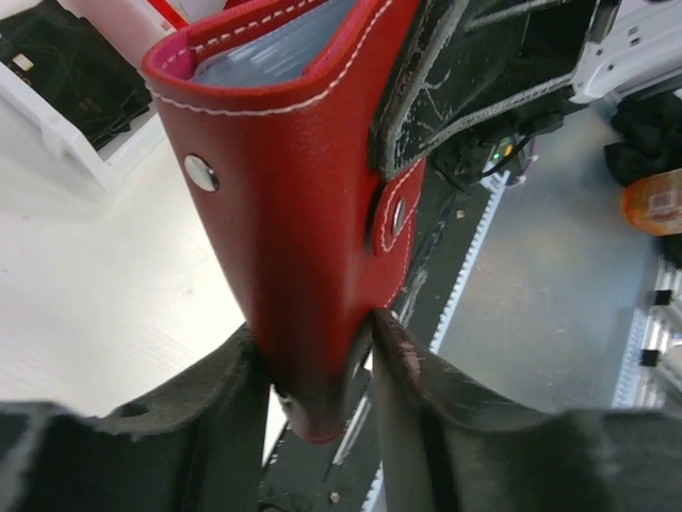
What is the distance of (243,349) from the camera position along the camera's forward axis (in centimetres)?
10.7

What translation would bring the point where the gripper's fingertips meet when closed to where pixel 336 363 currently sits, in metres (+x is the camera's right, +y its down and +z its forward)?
(0.005, 0.006, -0.041)

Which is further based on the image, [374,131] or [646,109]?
[646,109]

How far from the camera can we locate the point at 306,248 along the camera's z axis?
0.257 feet

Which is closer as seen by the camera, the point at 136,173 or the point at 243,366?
the point at 243,366

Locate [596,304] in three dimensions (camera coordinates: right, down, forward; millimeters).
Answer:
(384, 73, 702)

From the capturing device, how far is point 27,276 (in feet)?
1.128

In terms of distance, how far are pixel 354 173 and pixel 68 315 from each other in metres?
0.356

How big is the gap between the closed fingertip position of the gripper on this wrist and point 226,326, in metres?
0.290

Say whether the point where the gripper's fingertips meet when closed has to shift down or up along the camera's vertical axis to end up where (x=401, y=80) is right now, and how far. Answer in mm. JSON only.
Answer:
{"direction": "up", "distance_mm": 52}

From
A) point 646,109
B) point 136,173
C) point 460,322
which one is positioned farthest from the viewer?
point 646,109

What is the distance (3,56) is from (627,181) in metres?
0.838

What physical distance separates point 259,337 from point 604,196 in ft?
2.598

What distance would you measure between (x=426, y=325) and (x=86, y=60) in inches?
16.60

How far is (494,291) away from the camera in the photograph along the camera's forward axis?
0.595 metres

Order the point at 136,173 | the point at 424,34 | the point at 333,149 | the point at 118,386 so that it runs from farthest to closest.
the point at 136,173 > the point at 118,386 > the point at 424,34 > the point at 333,149

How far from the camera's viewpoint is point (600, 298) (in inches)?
27.97

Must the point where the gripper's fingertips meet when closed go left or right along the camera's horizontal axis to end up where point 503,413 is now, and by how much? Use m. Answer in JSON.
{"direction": "right", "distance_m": 0.030}

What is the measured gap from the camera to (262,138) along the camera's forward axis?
0.203 ft

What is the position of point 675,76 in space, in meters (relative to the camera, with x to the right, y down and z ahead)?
(0.528, -0.284, 0.740)

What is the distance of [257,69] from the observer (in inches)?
2.98

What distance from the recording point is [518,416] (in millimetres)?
66

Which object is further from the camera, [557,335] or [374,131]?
[557,335]

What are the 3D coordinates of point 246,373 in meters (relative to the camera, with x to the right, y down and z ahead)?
(-0.022, 0.027, 0.105)

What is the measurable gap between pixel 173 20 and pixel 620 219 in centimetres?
73.2

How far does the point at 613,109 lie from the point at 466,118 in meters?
0.831

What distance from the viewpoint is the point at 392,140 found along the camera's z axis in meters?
0.088
